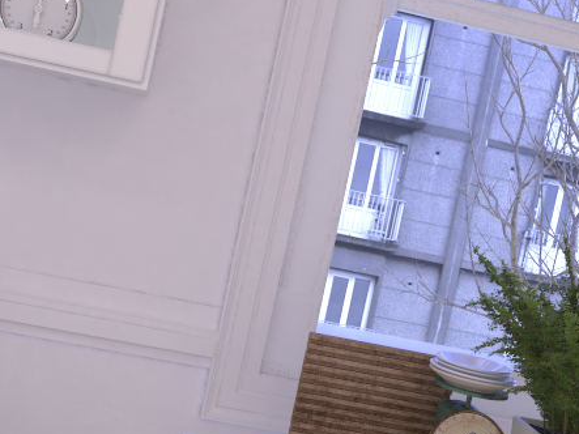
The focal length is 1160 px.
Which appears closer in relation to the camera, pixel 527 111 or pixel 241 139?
pixel 241 139

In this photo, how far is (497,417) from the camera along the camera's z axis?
8.53 ft

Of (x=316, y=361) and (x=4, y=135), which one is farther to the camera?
(x=4, y=135)

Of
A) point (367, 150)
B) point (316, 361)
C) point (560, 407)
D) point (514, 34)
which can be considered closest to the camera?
point (560, 407)

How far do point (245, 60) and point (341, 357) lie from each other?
0.67 meters

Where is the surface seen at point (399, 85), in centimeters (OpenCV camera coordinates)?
(56, -67, 588)

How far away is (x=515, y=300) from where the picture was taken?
6.39ft

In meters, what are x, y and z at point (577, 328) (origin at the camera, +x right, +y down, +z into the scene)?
(0.48, 0.18, 1.91)

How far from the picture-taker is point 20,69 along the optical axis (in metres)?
2.40

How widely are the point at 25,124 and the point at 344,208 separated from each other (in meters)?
3.58

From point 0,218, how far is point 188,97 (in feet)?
1.52

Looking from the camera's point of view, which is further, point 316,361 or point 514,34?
point 514,34

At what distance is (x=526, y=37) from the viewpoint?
2.66 meters

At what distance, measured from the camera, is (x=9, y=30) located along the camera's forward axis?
201cm

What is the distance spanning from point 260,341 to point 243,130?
0.46 metres

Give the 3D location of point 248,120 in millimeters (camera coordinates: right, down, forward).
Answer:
(-86, -204, 2465)

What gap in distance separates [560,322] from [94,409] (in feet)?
3.48

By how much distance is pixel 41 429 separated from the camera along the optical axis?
246 cm

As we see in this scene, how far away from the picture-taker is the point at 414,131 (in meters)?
5.91

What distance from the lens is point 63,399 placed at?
246 cm

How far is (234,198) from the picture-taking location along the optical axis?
2474mm

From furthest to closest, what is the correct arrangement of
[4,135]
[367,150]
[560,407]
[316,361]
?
1. [367,150]
2. [4,135]
3. [316,361]
4. [560,407]

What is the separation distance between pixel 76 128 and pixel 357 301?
3.66m
